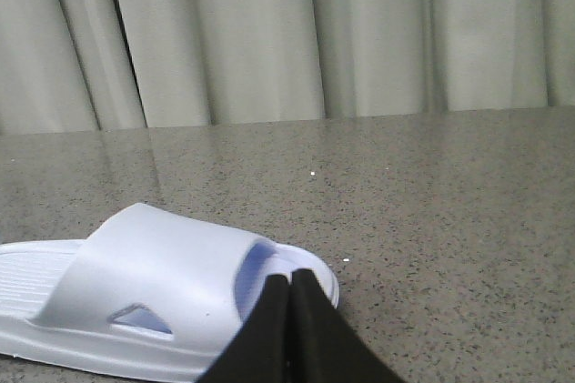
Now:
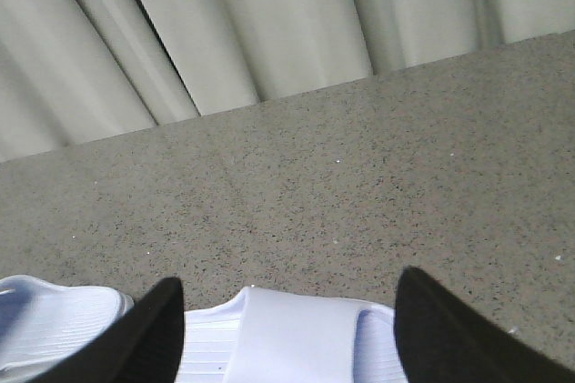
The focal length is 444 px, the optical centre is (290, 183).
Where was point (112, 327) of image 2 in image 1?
on the gripper
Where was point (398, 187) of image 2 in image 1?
[329, 185]
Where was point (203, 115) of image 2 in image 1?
[150, 127]
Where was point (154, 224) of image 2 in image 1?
[60, 191]
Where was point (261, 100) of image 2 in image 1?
[213, 123]
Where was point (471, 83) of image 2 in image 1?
[414, 130]
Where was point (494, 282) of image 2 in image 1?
[410, 254]
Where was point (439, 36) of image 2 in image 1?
[390, 92]
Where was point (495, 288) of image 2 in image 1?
[411, 259]
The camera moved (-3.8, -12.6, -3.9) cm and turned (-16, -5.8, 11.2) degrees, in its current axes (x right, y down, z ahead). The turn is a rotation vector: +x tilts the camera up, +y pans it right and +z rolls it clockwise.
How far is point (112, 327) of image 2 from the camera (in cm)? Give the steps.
Same point in image 1: it moves with the camera, so can't triangulate
Estimated depth ≈ 8.8 cm
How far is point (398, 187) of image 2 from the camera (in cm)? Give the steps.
Same point in image 1: (329, 185)
Lens distortion: small
With the camera's turn undone = (329, 185) rotated by (16, 5.8, -11.2) degrees = (364, 45)
Shift in y = 45 - 187 = -142 px
Pixels from centre = 45 - 183 = -138 px
Depth = (focal length × move down - pixels from centre × move ahead) / shift = (444 × (-12.6) - (-138) × (-3.9)) / (-142) = (-5594.4 - 538.2) / (-142) = -6132.6 / (-142) = 43.2 cm
